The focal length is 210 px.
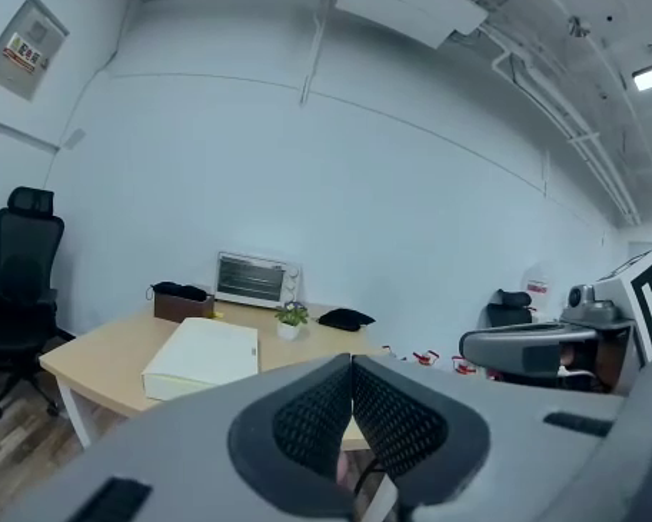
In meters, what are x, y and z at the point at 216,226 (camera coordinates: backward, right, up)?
(-1.240, -0.667, 0.203)

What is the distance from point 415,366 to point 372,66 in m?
1.951

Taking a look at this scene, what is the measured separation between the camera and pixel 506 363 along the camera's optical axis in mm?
114

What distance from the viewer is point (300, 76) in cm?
120.6

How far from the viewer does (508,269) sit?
1.603 m

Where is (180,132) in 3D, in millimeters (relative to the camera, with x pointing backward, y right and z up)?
(-1145, -964, 822)

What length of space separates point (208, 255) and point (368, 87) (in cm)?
158.9

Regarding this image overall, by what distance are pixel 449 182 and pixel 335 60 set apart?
49.99 inches

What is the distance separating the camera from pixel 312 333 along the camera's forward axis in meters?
0.889

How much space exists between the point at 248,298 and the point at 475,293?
5.620 feet

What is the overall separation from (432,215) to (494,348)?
151.4 cm

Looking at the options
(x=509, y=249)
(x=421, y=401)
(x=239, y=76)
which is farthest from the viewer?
(x=509, y=249)

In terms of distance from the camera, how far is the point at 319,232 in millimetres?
1327

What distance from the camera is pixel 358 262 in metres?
1.379

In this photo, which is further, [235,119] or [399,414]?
[235,119]

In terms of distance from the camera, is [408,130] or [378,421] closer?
[378,421]

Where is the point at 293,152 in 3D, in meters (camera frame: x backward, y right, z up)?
(-1.257, -0.210, 0.679)

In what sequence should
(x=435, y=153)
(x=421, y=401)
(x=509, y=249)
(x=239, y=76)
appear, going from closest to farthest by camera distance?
(x=421, y=401) < (x=239, y=76) < (x=435, y=153) < (x=509, y=249)

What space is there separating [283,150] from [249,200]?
0.379 metres

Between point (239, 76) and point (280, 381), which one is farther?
point (239, 76)

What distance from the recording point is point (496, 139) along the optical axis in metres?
1.476

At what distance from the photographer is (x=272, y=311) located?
1.083 metres

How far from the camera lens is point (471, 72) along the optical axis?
54.31 inches
